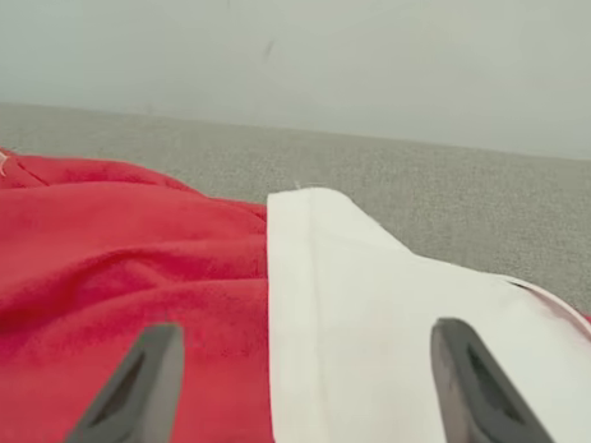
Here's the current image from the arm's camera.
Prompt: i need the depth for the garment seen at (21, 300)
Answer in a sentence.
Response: In this image, the depth of the garment seen at (21, 300) is roughly 206mm.

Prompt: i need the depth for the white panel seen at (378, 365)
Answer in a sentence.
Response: In this image, the depth of the white panel seen at (378, 365) is roughly 186mm.

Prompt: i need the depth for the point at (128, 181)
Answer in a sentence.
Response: In this image, the depth of the point at (128, 181) is roughly 276mm.

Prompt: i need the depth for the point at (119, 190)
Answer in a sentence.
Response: In this image, the depth of the point at (119, 190) is roughly 250mm.

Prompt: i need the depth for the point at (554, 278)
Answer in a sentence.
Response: In this image, the depth of the point at (554, 278) is roughly 292mm.

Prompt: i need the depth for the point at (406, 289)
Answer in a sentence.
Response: In this image, the depth of the point at (406, 289) is roughly 208mm.

